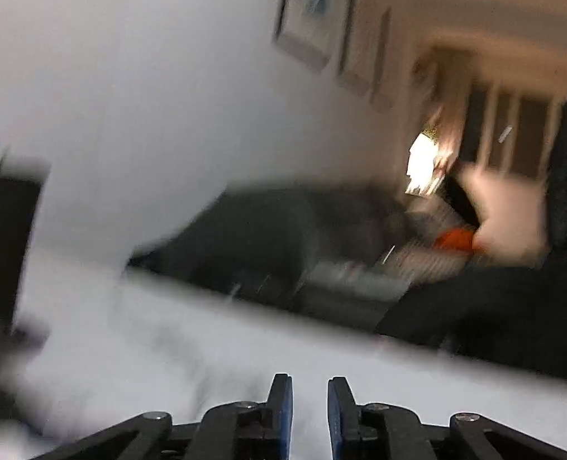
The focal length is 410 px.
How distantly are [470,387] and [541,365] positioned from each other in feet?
1.51

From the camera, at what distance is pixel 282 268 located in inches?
47.19

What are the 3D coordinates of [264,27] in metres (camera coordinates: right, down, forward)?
(-0.083, -0.809, 1.514)

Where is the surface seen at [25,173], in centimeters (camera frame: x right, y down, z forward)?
(-26.8, -6.7, 37.2)

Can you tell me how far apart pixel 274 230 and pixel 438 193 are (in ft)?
10.22

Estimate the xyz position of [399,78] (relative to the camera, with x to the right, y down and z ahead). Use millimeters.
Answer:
(943, -1293, 3255)

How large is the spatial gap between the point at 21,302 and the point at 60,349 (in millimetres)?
159

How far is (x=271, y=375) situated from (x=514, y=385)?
0.30m

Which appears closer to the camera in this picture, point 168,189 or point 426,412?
point 426,412

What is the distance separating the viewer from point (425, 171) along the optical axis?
4.21 metres

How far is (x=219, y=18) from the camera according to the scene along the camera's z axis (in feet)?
4.20

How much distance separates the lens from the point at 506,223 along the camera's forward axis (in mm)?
3902

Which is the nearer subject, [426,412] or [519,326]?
[426,412]

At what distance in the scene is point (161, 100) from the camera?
3.842 feet

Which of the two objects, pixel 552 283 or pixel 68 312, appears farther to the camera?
pixel 552 283

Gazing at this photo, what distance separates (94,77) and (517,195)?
4302 millimetres

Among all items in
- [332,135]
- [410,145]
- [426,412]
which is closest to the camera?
[426,412]

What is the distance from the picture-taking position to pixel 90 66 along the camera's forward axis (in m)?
0.91

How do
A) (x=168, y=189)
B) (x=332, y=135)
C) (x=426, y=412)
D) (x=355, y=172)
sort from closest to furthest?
(x=426, y=412), (x=168, y=189), (x=332, y=135), (x=355, y=172)

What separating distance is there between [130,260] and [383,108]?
246.0 centimetres

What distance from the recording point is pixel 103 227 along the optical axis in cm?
108.3

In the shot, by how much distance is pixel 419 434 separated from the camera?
82mm

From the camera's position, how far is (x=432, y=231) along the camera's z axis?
10.656 ft
